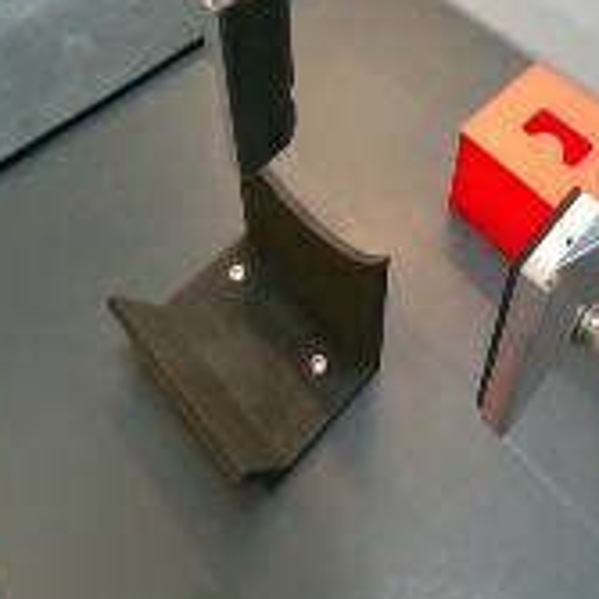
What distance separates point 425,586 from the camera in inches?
10.79

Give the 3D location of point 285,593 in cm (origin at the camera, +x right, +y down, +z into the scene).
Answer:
(-0.7, 11.2, 27.8)

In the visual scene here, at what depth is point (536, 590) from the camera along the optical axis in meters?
0.269

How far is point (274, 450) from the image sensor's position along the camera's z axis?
30.9cm

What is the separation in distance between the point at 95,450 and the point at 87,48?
0.856 feet

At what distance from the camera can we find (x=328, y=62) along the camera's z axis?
1.618 feet

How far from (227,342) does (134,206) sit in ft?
0.411

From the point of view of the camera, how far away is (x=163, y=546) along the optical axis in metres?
0.294

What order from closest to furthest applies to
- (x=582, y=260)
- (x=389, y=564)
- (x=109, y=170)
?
1. (x=582, y=260)
2. (x=389, y=564)
3. (x=109, y=170)

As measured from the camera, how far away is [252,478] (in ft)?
0.921

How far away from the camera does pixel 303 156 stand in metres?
0.437

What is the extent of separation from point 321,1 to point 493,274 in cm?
28.0

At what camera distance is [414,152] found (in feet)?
1.424

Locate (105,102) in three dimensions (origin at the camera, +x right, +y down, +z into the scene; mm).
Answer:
(-156, -119, 477)

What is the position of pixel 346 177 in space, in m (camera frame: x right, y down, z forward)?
(0.035, -0.068, 0.424)

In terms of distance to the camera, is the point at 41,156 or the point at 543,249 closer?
the point at 543,249

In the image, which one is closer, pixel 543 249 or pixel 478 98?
pixel 543 249

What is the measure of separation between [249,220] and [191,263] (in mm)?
47

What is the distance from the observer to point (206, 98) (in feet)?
1.563

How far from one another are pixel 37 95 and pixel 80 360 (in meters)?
0.184

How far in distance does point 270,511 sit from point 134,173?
0.766ft

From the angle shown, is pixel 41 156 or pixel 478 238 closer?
pixel 478 238

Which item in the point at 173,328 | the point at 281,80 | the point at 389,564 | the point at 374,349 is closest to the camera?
the point at 281,80
